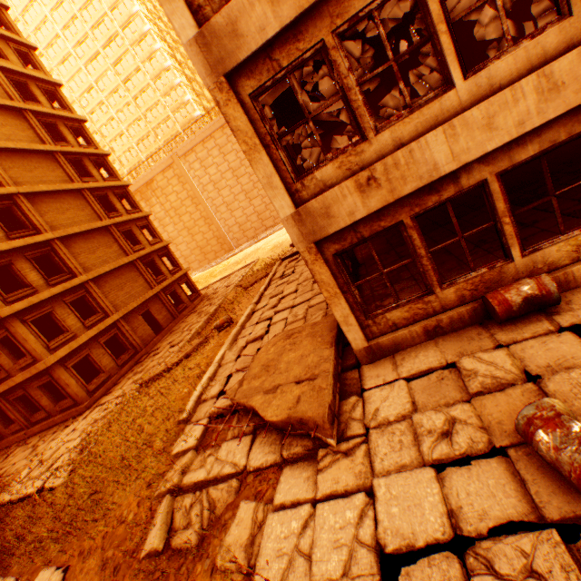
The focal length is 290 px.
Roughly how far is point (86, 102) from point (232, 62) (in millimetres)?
72839

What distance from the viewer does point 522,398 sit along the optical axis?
379cm

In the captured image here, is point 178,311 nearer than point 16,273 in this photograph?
No

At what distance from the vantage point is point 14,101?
1995cm

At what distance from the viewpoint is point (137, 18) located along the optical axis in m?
50.1

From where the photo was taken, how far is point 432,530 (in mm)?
3064

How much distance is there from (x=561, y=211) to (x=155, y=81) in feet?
219

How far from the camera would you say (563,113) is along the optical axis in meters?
4.12

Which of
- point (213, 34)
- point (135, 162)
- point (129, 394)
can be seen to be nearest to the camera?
point (213, 34)

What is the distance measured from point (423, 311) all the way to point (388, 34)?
7644 mm

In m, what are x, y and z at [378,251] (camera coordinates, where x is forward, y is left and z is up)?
(10.84, -3.27, 1.44)

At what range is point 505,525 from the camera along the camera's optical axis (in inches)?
111

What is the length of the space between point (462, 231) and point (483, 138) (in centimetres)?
470

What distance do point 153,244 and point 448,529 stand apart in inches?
1113

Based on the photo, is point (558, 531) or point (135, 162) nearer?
point (558, 531)

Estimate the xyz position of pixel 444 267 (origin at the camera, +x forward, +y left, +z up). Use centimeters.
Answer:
(717, -380, 57)

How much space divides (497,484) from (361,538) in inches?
64.0

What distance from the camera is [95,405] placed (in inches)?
620

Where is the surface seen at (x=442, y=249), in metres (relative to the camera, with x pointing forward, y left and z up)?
(8.14, -4.26, 1.16)

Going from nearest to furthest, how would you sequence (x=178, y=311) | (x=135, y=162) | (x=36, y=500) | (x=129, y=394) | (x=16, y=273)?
(x=36, y=500) → (x=129, y=394) → (x=16, y=273) → (x=178, y=311) → (x=135, y=162)

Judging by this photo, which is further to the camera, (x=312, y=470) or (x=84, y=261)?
(x=84, y=261)

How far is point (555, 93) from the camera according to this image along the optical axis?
4051 millimetres

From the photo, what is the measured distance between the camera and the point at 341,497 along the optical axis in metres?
3.89
